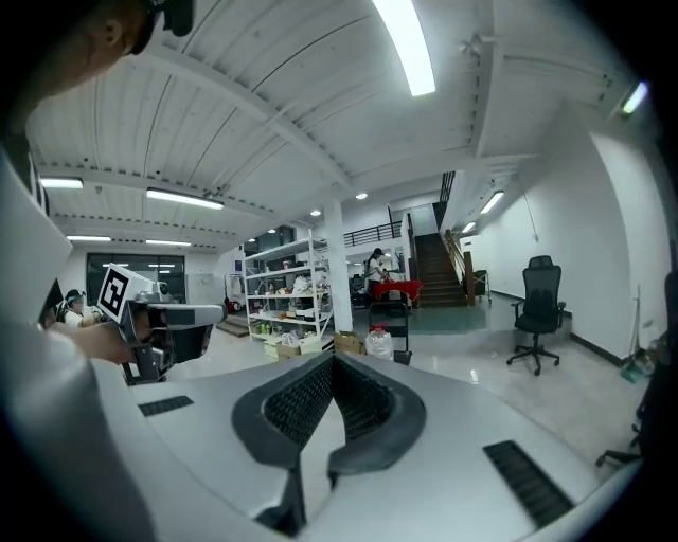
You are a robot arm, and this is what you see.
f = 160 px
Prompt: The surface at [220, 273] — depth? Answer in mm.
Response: ~5286 millimetres

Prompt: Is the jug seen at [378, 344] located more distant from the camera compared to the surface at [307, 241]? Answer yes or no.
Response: no

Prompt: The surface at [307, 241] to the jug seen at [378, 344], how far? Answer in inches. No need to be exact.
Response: ~69 inches

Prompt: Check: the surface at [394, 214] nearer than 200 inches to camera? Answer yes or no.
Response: no

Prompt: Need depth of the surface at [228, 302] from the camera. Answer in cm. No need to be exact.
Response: ~542 centimetres

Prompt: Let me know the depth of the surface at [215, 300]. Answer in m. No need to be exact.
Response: ~5.05 metres

